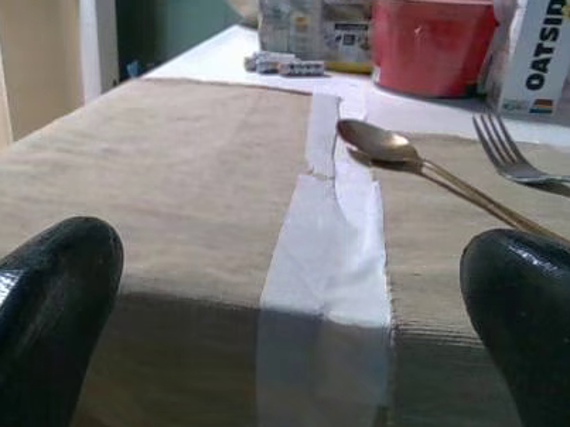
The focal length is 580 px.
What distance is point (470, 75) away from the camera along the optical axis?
1.575 ft

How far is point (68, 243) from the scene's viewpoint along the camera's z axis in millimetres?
83

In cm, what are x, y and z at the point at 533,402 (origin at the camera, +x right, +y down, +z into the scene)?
(3.6, 2.8, 8.5)

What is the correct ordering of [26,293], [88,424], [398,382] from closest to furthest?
[26,293]
[398,382]
[88,424]

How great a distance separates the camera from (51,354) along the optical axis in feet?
0.238

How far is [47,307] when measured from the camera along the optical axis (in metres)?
0.071

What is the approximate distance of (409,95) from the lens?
19.82 inches

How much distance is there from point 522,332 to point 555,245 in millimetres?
14

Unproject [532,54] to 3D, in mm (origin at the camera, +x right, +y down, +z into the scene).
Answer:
(189, -122, 439)

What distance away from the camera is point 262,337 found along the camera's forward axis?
20.1cm

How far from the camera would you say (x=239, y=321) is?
0.200 meters

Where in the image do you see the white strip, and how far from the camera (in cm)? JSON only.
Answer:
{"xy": [331, 242], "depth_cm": 24.2}

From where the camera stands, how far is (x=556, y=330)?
0.079 meters

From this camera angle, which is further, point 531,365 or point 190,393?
point 190,393

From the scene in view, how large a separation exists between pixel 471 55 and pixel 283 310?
35.2 cm

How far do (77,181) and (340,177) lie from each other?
0.457 feet

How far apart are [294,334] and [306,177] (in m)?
0.126

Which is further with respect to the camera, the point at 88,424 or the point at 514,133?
the point at 514,133
